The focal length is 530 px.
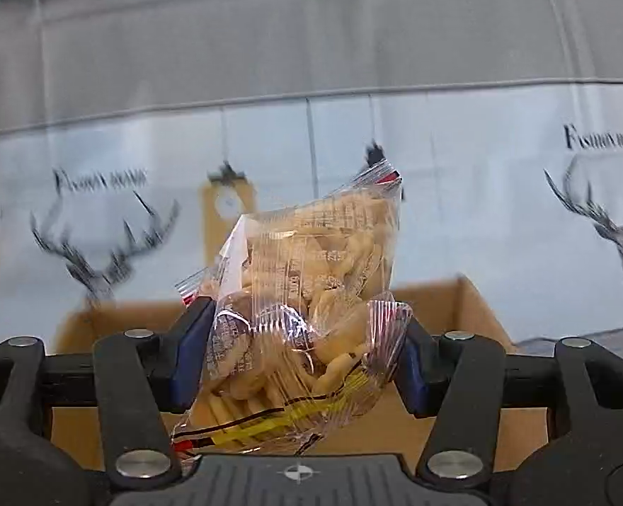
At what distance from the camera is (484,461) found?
0.062m

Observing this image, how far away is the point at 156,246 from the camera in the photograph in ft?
1.919

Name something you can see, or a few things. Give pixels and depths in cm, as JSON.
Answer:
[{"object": "cardboard box", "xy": [476, 300], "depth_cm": 33.7}]

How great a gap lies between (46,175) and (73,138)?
2.27 inches

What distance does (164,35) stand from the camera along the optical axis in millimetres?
552

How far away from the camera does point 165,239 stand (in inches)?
23.05

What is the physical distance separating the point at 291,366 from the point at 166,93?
52.3cm

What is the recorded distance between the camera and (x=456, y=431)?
0.069m

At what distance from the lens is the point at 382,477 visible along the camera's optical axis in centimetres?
5.9

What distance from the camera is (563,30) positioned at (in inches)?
22.26

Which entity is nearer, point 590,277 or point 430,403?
point 430,403

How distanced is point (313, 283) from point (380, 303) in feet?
0.054

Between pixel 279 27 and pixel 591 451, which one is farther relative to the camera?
pixel 279 27

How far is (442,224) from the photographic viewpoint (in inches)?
22.70

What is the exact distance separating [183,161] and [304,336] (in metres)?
0.500

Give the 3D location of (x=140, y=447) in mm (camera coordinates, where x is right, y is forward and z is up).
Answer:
(-22, 63, -26)

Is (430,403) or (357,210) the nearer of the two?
(430,403)

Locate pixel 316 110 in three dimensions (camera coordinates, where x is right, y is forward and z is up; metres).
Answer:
(0.006, 0.575, 0.158)
